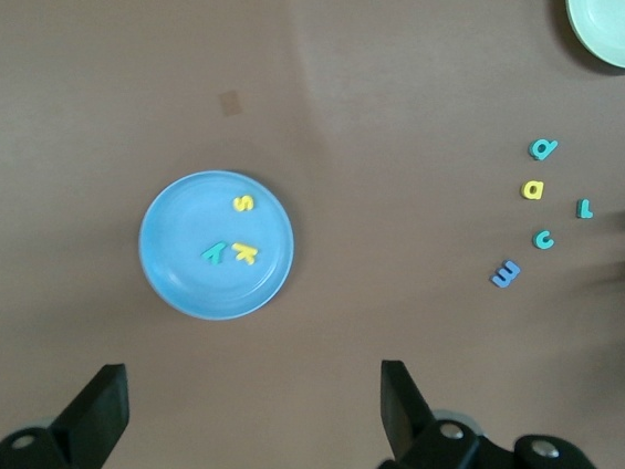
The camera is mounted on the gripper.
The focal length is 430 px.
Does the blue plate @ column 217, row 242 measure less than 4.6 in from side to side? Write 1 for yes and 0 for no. 0
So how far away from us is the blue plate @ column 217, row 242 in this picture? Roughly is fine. 23 in
